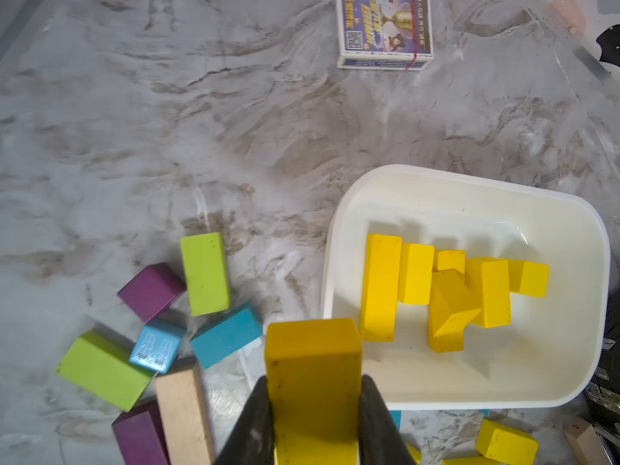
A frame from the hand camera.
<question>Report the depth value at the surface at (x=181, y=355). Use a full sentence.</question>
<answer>Looking through the camera, the surface at (x=181, y=355) is about 21.8 centimeters away.</answer>
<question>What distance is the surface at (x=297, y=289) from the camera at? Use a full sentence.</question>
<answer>The surface at (x=297, y=289) appears at a camera distance of 23.2 centimeters.</answer>
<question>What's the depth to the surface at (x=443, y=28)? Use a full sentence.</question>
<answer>The depth of the surface at (x=443, y=28) is 25.4 centimeters.</answer>
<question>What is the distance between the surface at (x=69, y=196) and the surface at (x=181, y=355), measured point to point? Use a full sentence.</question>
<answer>The 3D distance between the surface at (x=69, y=196) and the surface at (x=181, y=355) comes to 14.6 centimeters.</answer>
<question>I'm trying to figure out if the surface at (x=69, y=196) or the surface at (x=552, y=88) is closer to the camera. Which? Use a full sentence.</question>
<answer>In the depth comparison of the surface at (x=69, y=196) and the surface at (x=552, y=88), the closer one is the surface at (x=69, y=196).</answer>
